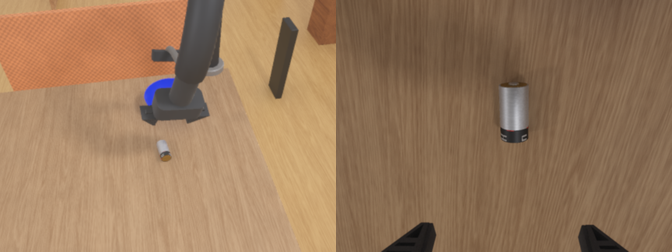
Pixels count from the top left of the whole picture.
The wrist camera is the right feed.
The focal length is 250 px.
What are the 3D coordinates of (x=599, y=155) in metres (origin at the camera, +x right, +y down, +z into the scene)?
(0.091, 0.028, 0.233)

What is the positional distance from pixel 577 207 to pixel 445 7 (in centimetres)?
23.2

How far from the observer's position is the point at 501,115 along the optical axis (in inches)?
8.56

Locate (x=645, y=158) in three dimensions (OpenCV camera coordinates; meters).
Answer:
(0.130, 0.029, 0.225)

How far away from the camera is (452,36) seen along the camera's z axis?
0.733ft

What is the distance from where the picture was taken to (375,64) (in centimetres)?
24.9

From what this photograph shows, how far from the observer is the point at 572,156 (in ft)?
0.79

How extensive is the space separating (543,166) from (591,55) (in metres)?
0.11

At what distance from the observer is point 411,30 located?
229mm

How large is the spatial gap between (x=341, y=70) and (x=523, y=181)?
0.23 m

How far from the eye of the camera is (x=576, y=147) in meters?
0.23

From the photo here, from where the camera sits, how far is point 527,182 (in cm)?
26.0

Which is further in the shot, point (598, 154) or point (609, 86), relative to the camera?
point (598, 154)

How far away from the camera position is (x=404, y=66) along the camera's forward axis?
243 millimetres

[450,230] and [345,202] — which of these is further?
[345,202]

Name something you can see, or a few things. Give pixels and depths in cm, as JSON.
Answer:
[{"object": "battery", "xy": [514, 112], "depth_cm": 20.9}]

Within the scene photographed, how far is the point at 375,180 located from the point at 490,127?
169mm

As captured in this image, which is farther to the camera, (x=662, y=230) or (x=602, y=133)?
(x=662, y=230)
